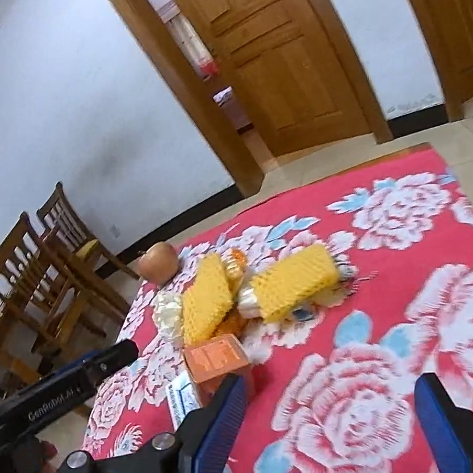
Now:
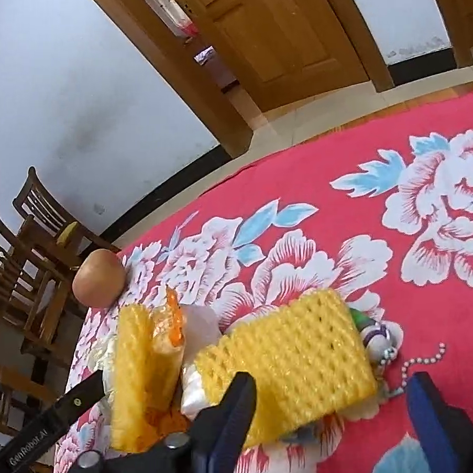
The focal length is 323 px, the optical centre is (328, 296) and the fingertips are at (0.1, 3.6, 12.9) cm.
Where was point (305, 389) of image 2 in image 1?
[307, 284]
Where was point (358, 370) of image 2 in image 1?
[331, 270]
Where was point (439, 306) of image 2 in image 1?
[375, 257]
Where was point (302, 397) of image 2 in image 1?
[305, 288]
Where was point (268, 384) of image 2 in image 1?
[289, 286]
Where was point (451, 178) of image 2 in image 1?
[392, 201]
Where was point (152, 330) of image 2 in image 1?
[226, 267]
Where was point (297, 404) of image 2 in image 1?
[302, 291]
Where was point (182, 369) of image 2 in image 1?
[240, 289]
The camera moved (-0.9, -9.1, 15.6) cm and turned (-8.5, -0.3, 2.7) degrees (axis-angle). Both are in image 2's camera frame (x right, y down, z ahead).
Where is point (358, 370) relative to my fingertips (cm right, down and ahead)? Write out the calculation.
Match in image 1: (331, 270)
Lens distortion: small
With the camera's turn undone = (331, 270) rotated by (8.5, 0.3, -2.7) degrees = (330, 221)
Shift in y = 221 − 370 = -149 px
Pixels from centre = 221 − 296 = -75 px
Depth = (focal length × move down − pixels from centre × move ahead) ÷ shift = (323 × (-9.1) − (-75) × 15.6) ÷ (-149) = (-2939.3 − (-1170)) ÷ (-149) = -1769.3 ÷ (-149) = 11.9 cm
Right of the camera = (x − centre x) × depth ÷ focal length = (358 − 328) × 11.9 ÷ 323 = 1.1 cm
Down from the camera = (y − centre y) × depth ÷ focal length = (370 − 296) × 11.9 ÷ 323 = 2.7 cm
From the fingertips = (right, down, depth) − fingertips = (1.1, 2.7, 11.9) − (0.1, 3.6, 12.9) = (1.0, -0.9, -1.0) cm
Would closing now pinch that exact spot? maybe
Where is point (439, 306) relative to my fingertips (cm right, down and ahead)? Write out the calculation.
Match in image 1: (375, 257)
Lens distortion: small
With the camera's turn undone = (375, 257) rotated by (8.5, 0.3, -2.7) degrees = (375, 205)
Shift in y = 205 − 306 = -101 px
Pixels from centre = 205 − 296 = -91 px
Depth = (focal length × move down − pixels from centre × move ahead) ÷ shift = (323 × (-9.1) − (-91) × 15.6) ÷ (-101) = (-2939.3 − (-1419.6)) ÷ (-101) = -1519.7 ÷ (-101) = 15.0 cm
Right of the camera ≈ 5.4 cm
Down from the camera ≈ 0.5 cm
From the fingertips = (right, down, depth) − fingertips = (5.4, 0.5, 15.0) − (0.1, 3.6, 12.9) = (5.3, -3.1, 2.1) cm
Would closing now pinch that exact spot? no
